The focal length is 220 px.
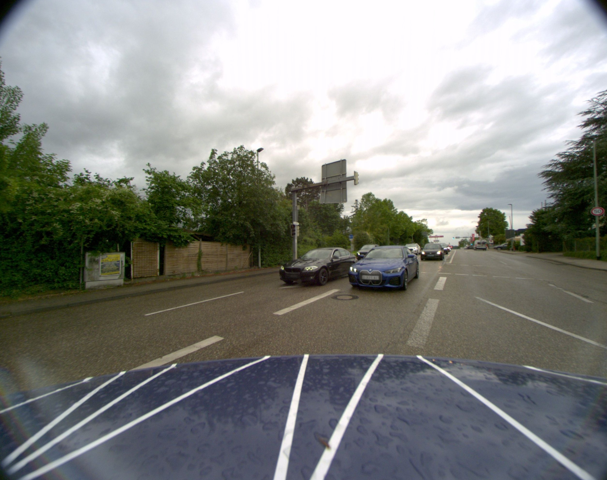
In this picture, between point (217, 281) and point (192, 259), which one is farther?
point (192, 259)

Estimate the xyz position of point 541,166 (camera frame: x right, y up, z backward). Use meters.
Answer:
(22.05, 6.80, -20.17)

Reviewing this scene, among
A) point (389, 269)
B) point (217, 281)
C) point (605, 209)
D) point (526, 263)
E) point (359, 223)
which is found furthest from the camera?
point (359, 223)

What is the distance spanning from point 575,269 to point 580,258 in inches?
310

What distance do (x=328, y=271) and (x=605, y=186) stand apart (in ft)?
77.5

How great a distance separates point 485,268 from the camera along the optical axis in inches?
496

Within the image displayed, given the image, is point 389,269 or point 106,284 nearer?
point 389,269

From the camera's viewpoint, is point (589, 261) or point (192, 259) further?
point (589, 261)

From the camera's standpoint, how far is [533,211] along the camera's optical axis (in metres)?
28.8

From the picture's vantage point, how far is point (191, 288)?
31.9 feet

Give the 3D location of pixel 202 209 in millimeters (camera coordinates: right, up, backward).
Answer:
(-5639, 1678, -12463)

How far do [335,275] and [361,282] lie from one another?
6.06ft

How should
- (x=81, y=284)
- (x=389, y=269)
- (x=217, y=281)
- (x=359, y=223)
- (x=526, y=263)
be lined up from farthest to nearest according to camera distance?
(x=359, y=223), (x=526, y=263), (x=217, y=281), (x=81, y=284), (x=389, y=269)

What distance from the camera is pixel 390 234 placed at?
157 feet

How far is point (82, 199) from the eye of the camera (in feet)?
26.0

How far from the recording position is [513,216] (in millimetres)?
40461

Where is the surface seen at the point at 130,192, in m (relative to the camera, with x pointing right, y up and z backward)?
(-7.01, 1.93, -9.07)

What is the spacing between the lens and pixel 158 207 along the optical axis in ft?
35.4

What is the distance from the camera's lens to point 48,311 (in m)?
6.46

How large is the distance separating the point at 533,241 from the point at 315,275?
36.3 m

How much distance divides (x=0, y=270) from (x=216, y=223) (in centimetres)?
1006

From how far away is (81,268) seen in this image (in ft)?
27.2

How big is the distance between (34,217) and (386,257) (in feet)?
41.6
